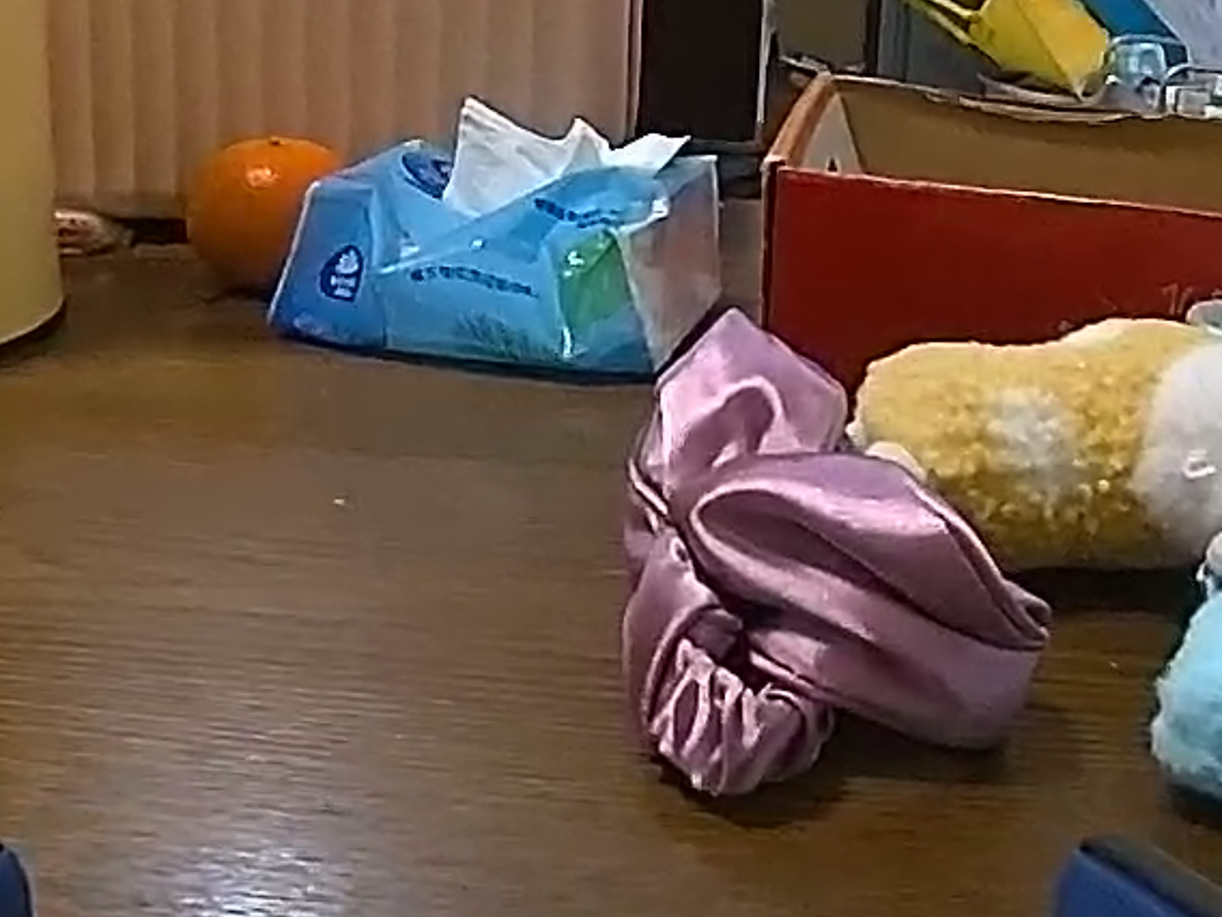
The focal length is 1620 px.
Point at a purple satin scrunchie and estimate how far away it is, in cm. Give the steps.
Position in the image: (799, 577)
Edge pixels: (641, 730), (913, 479)
Apparent size = √((913 - 641)² + (730 - 479)²) = 370 px
True size ≈ 6.5 cm
Distance = focal length × true size / apparent size = 1620 × 6.5 / 370 = 28.5 cm
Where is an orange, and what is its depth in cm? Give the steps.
Position in the image: (250, 188)
Edge pixels: (210, 269), (287, 139)
Apparent size = √((287 - 210)² + (269 - 139)²) = 151 px
True size ≈ 5.4 cm
Distance = focal length × true size / apparent size = 1620 × 5.4 / 151 = 57.9 cm
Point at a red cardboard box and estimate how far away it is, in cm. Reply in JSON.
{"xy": [919, 218], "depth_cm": 45.3}
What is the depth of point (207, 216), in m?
0.57
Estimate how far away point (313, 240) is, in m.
0.51
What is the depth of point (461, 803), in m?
0.28
